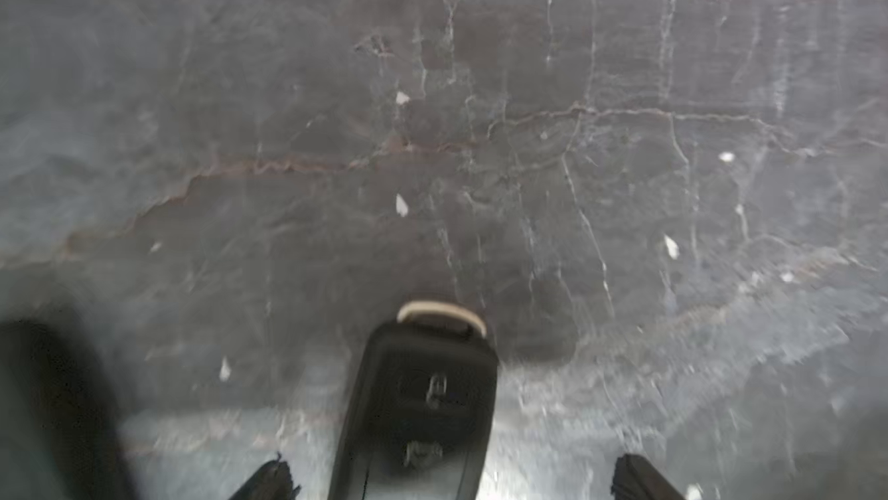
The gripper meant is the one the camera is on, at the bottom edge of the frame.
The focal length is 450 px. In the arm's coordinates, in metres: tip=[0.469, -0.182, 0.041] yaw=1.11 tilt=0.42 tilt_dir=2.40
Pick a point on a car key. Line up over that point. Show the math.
Car key: pixel (411, 462)
Going straight down, the gripper lands at: (450, 471)
Offset right in the image: about -0.009 m
Offset up in the image: about 0.003 m
Image right, in the arm's axes = (cos(yaw), sin(yaw)) = (cos(1.11), sin(1.11)) = (0.445, 0.896)
Image up, in the arm's axes = (-sin(yaw), cos(yaw)) = (-0.896, 0.445)
Move = offset right * image right + offset up * image up = -0.009 * (0.445, 0.896) + 0.003 * (-0.896, 0.445) = (-0.007, -0.007) m
New position = tip + move = (0.469, -0.182) + (-0.007, -0.007) = (0.462, -0.189) m
Distance to move = sqrt((-0.007)^2 + (-0.007)^2) = 0.010 m
Lined up already (within 0.02 m)? 0.010 < 0.02, so yes
